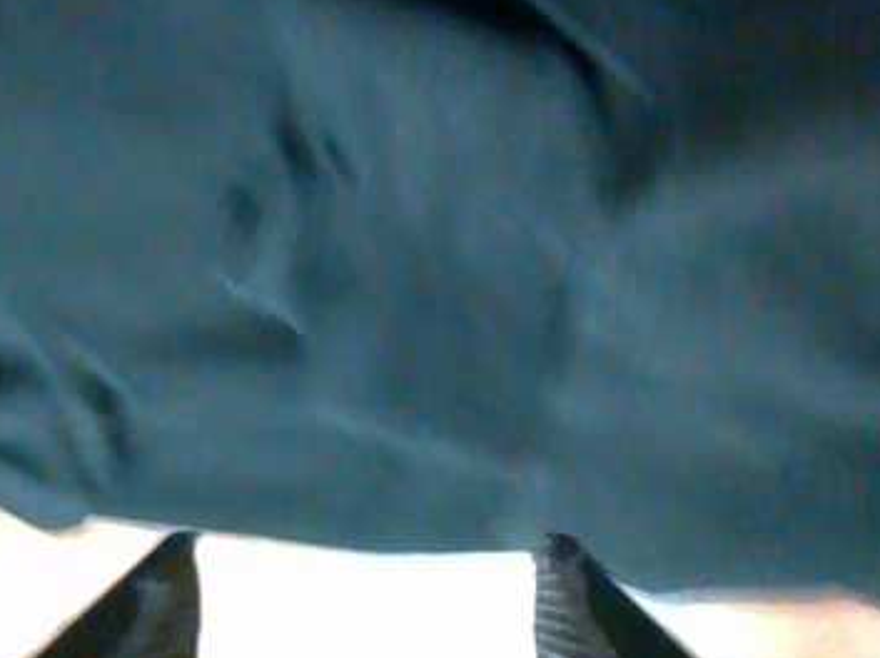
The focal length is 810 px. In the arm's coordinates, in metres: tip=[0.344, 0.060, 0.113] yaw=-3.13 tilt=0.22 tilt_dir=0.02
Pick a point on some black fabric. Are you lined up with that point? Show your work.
Black fabric: at (435, 228)
Going straight down, the gripper lands at: (478, 240)
Offset right in the picture ≈ -0.011 m
Offset up in the picture ≈ 0.002 m
Picture right, in the arm's axes = (cos(yaw), sin(yaw)) = (cos(-3.13), sin(-3.13)) = (-1.000, -0.012)
Picture up, in the arm's axes = (-sin(yaw), cos(yaw)) = (0.012, -1.000)
Move = offset right · picture right + offset up · picture up = -0.011 · (-1.000, -0.012) + 0.002 · (0.012, -1.000) = (0.011, -0.002) m
New position = tip + move = (0.344, 0.060) + (0.011, -0.002) = (0.355, 0.058) m
Distance to move = √(0.011² + (-0.002)²) = 0.011 m
Lined up (within 0.02 m)? 0.011 < 0.02, so yes
